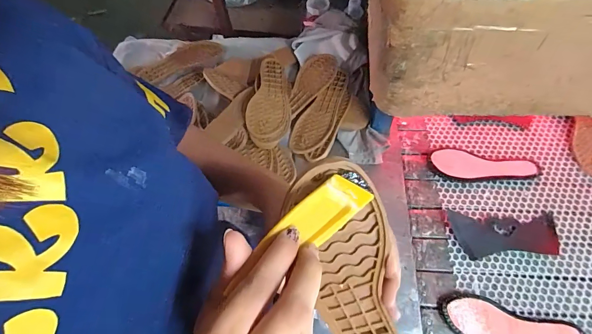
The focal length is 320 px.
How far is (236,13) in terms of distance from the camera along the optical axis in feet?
3.674

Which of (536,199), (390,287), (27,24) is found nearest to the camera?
(27,24)

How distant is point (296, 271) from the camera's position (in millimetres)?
190

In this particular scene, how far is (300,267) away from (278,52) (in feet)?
2.536

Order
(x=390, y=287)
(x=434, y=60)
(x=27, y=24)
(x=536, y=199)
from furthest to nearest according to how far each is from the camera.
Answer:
1. (x=536, y=199)
2. (x=434, y=60)
3. (x=390, y=287)
4. (x=27, y=24)

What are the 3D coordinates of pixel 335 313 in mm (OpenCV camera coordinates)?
(37, 137, 305)

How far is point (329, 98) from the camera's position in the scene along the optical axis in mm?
768

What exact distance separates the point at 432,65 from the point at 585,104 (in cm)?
29.5

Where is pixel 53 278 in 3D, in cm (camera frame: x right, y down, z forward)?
(-12.1, 5.6, 16.3)

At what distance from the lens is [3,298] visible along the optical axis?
147 mm

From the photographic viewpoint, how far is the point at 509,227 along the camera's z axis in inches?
25.68

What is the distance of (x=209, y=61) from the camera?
87.1 centimetres

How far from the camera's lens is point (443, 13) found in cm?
45.6

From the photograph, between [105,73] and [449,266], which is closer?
[105,73]

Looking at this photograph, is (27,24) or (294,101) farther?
(294,101)

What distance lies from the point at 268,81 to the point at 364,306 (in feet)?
1.934

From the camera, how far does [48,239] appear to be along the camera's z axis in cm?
16.6

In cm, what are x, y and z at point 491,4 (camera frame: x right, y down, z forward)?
(26.6, -22.1, 44.3)

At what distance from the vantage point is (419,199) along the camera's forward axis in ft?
2.305

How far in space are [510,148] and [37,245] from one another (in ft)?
2.775

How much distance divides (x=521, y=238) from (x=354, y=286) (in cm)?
52.4

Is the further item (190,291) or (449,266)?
(449,266)
